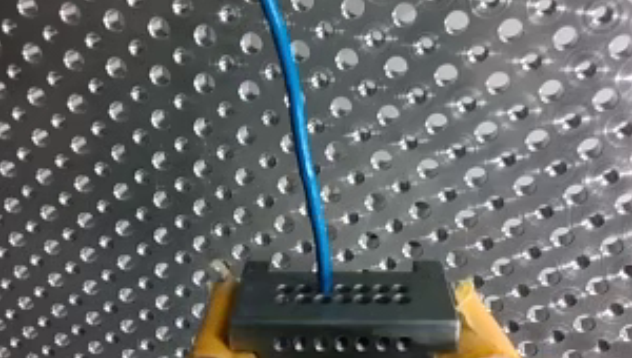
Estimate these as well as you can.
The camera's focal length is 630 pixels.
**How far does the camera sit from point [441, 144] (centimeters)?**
26.1

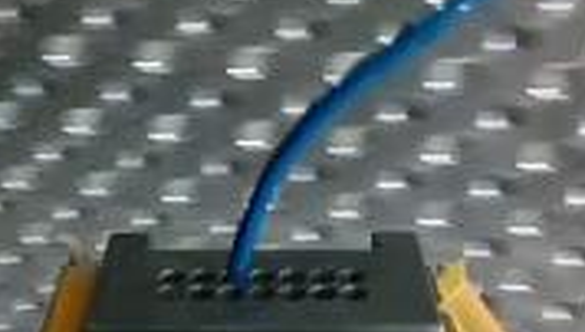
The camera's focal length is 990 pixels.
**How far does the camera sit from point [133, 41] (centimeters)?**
20.2

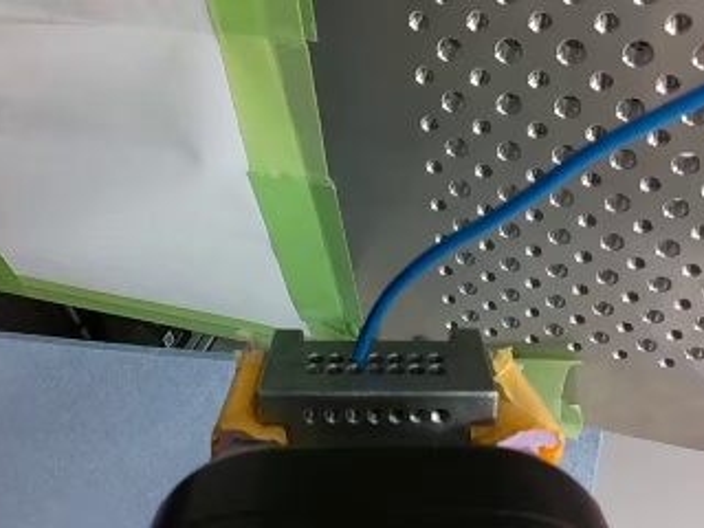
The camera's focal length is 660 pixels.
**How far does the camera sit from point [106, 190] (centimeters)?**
37.4

